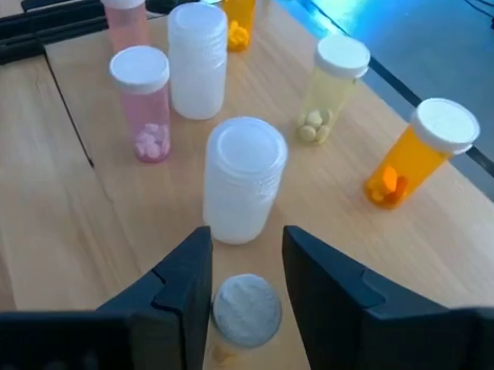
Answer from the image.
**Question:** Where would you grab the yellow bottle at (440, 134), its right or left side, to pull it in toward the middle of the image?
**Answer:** Left

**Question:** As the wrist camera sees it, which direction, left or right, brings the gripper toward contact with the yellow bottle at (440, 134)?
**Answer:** Right

